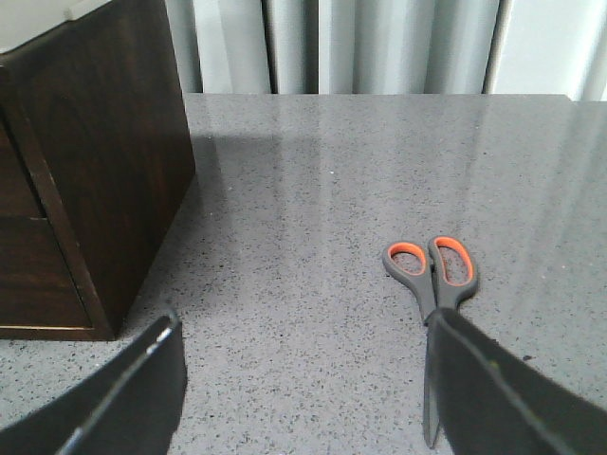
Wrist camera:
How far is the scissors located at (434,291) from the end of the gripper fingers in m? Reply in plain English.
Distance from the claw tips to the scissors located at (434,291) is estimated at 0.28 metres.
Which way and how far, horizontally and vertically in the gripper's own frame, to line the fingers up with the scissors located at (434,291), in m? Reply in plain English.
To line the gripper up with the scissors located at (434,291) in its own frame, it should move 0.11 metres to the right and 0.12 metres down.
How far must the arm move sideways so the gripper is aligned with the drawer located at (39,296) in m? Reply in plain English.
The left-right offset of the drawer located at (39,296) with respect to the end effector is 0.18 metres to the left.
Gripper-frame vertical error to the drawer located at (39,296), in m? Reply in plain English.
For the arm to point straight at the drawer located at (39,296), its up/down shift in the gripper's own frame is 0.09 metres down.
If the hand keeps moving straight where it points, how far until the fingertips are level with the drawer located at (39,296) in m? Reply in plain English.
Along the tool axis, the drawer located at (39,296) sits beyond the tool tip by 0.18 metres.
